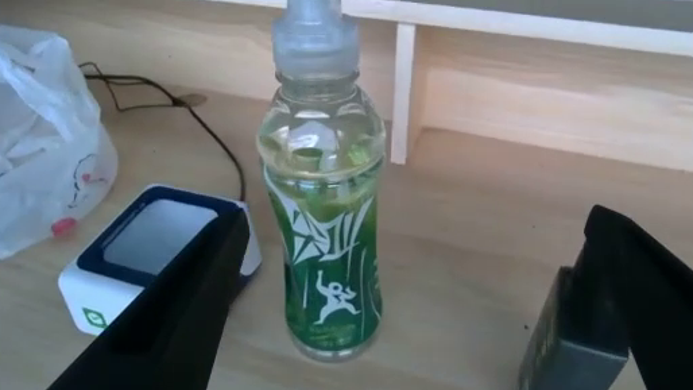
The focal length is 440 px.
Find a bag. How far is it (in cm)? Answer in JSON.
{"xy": [19, 190], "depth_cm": 36.8}
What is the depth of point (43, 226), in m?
0.39
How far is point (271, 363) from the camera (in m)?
0.30
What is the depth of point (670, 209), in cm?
44.1
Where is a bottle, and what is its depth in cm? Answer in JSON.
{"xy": [322, 135], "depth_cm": 19.2}
